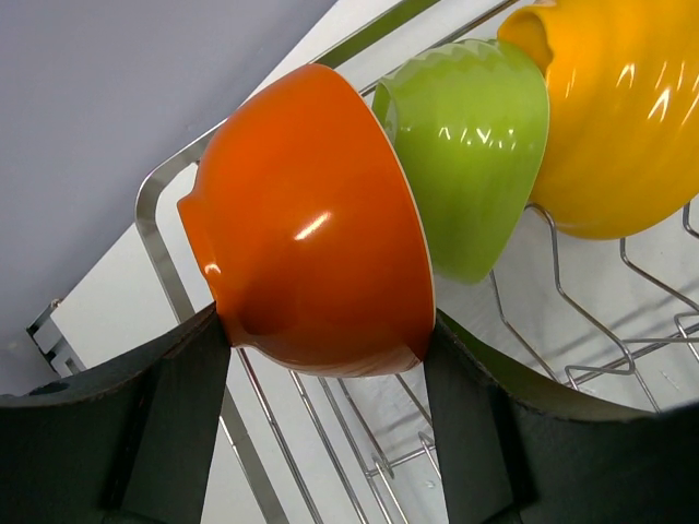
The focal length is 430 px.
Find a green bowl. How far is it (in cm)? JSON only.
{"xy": [462, 111], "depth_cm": 15.1}
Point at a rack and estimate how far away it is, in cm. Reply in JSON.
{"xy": [379, 469], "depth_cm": 27.5}
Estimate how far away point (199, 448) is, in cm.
11.1
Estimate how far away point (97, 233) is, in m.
0.337
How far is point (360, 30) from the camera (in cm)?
17.9
